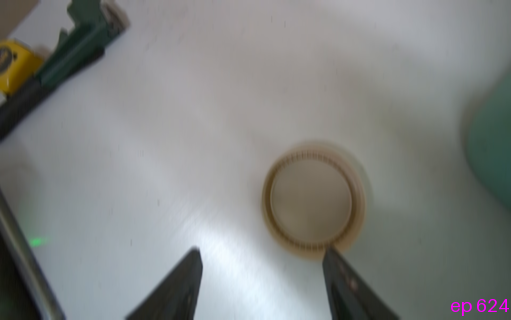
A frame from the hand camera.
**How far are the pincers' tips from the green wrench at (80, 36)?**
31.0 cm

